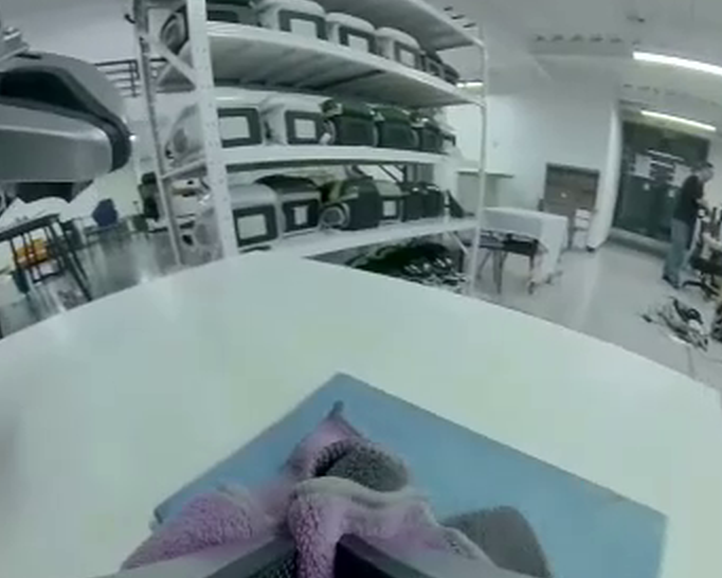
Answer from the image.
[INFO] the notebook at (551, 492) camera range: 13.0cm
[INFO] the spot at (416, 204) z-depth: 222.5cm
[INFO] the spot at (500, 191) depth value: 551.0cm
[INFO] range the notebook at (551, 492) to the spot at (181, 246): 165.7cm
[INFO] further back: the spot at (43, 437) or the spot at (181, 246): The spot at (181, 246)
[INFO] the spot at (481, 483) camera distance: 13.7cm
[INFO] camera-nearest of the spot at (593, 538) and the spot at (494, 109): The spot at (593, 538)
[INFO] distance between the spot at (43, 437) and the spot at (593, 538): 37.1cm
